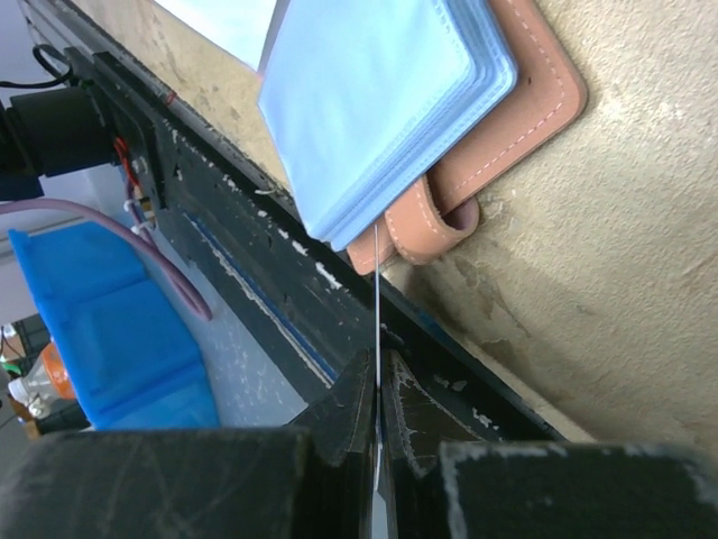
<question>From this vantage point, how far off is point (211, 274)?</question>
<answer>About 0.350 meters</answer>
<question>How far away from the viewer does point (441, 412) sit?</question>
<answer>About 0.091 meters</answer>
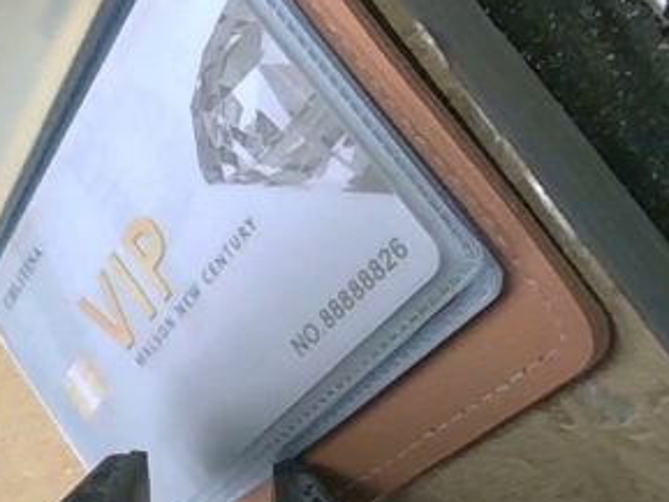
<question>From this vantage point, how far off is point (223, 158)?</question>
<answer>About 0.131 meters</answer>
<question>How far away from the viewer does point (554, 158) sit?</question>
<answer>About 0.120 meters</answer>
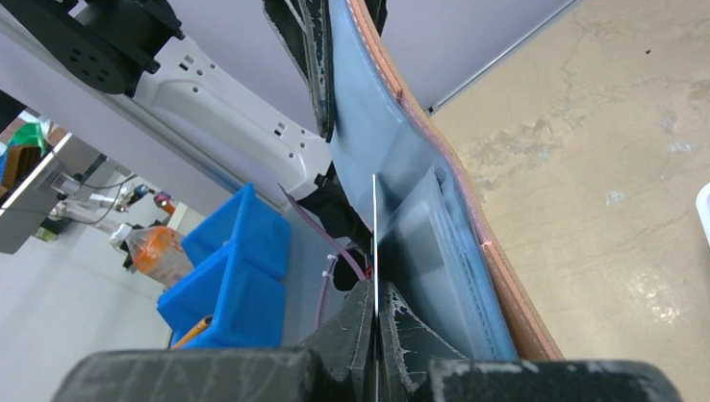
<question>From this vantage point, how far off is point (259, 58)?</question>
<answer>About 0.696 meters</answer>
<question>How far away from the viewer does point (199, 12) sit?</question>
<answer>About 0.651 meters</answer>
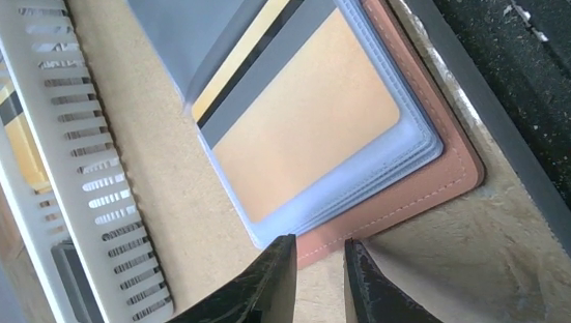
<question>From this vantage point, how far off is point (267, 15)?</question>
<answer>About 0.141 meters</answer>
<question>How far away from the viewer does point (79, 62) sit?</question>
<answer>About 0.267 meters</answer>
